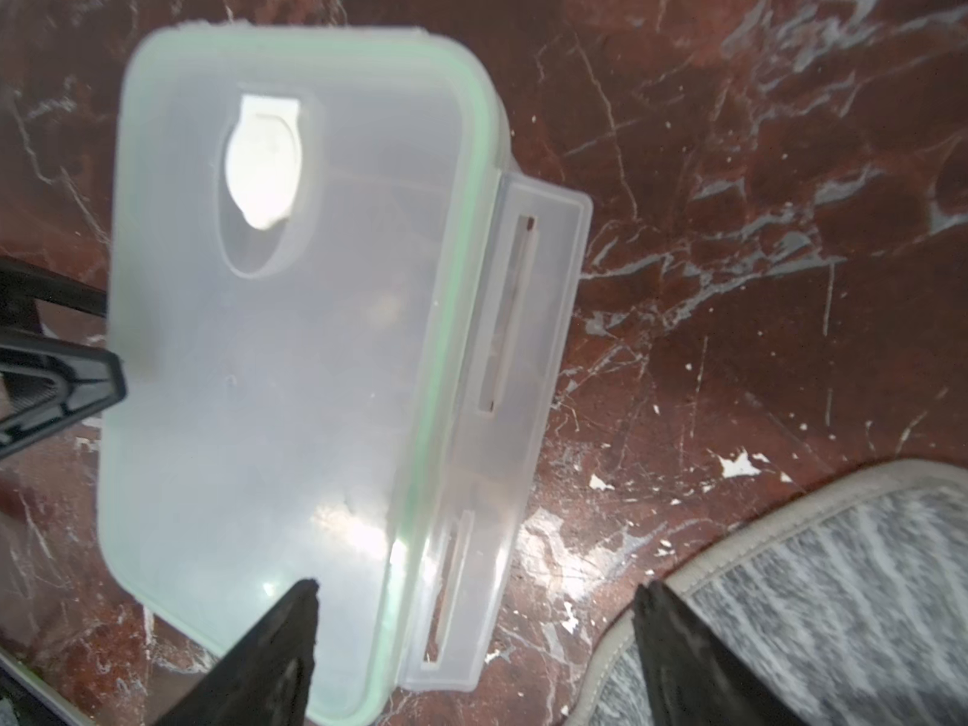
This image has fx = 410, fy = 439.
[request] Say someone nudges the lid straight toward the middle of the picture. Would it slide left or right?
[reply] right
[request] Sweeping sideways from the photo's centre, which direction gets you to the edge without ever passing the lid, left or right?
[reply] right
